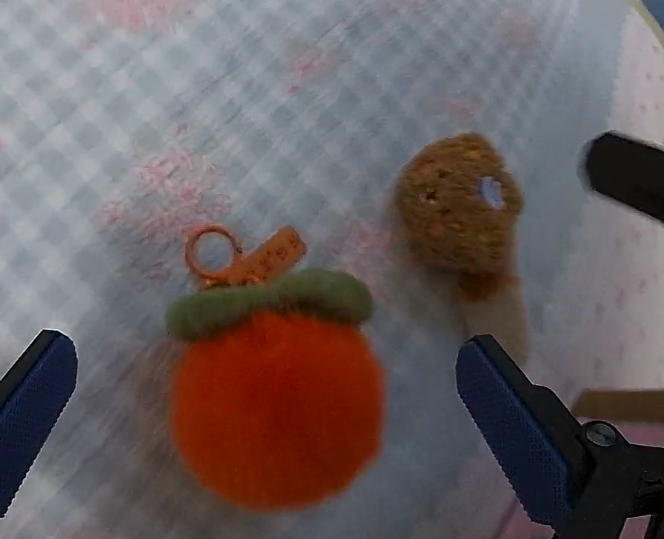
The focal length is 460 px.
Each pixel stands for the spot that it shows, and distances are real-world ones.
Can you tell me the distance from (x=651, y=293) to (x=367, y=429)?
0.322 m

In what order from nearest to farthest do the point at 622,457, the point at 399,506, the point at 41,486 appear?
the point at 622,457, the point at 41,486, the point at 399,506

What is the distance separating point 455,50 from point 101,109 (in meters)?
0.211

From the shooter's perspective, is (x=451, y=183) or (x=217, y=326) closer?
(x=217, y=326)

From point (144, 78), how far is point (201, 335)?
0.365 feet

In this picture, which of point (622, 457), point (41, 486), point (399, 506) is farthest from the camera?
point (399, 506)

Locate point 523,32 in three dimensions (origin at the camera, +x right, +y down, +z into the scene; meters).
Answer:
(0.156, -0.177, 0.300)

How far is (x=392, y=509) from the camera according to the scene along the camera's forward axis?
0.190 metres

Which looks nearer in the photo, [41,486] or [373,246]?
[41,486]

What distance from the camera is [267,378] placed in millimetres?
137

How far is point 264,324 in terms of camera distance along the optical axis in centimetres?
14.4

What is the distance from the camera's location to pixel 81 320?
0.146m

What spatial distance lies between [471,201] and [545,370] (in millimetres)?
119

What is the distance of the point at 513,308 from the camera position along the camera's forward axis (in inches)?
8.99

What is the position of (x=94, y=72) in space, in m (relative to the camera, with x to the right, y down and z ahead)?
(-0.098, -0.082, 0.159)

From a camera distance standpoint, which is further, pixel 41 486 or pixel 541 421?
pixel 41 486

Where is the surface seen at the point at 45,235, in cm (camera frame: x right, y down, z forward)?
(-10.4, -1.0, 14.4)

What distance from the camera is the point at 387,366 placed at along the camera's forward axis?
0.651 ft

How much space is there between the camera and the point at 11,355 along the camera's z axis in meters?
0.132

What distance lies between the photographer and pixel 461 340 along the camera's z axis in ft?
0.723

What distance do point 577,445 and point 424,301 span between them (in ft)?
0.462

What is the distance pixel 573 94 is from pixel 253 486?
0.354 metres

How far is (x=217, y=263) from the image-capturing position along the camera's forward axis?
17.3cm
